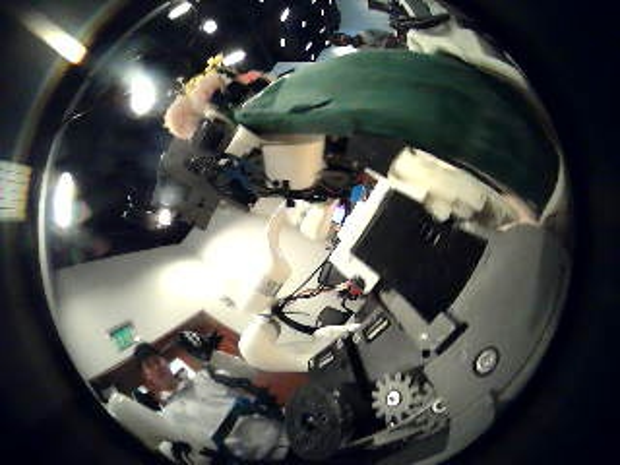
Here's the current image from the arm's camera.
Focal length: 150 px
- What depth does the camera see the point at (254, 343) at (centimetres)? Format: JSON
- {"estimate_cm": 27}
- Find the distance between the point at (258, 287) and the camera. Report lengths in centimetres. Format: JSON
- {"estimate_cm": 33}
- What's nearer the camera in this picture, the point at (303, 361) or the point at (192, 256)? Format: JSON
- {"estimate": "point at (303, 361)"}
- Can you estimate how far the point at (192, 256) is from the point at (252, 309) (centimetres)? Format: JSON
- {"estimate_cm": 232}
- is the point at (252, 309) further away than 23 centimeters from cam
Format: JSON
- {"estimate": true}
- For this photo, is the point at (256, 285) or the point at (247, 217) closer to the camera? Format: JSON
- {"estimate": "point at (256, 285)"}
